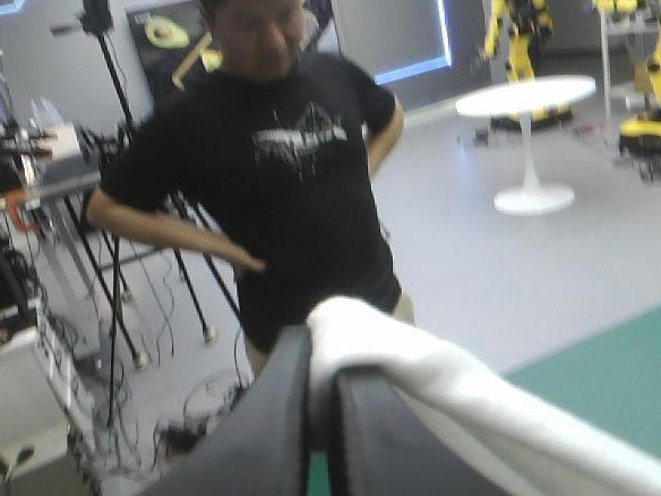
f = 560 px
Query: So how far away from us is pixel column 185, row 289 in this picture?
[a] 7 ft
[b] 11 ft
Result: [b]
Query: Depth of pixel column 607, row 203 from the viewer?
[a] 6 ft
[b] 17 ft
[c] 10 ft
Result: [c]
Query: How much farther from the viewer is pixel column 13, row 33 than pixel column 453, row 267? (in feet) A rough figure will do.
Result: 3 ft
Query: Okay, how far behind pixel column 103, row 156 does pixel column 405, row 188 sit?
[a] 3 ft
[b] 5 ft
[c] 8 ft
Result: [b]
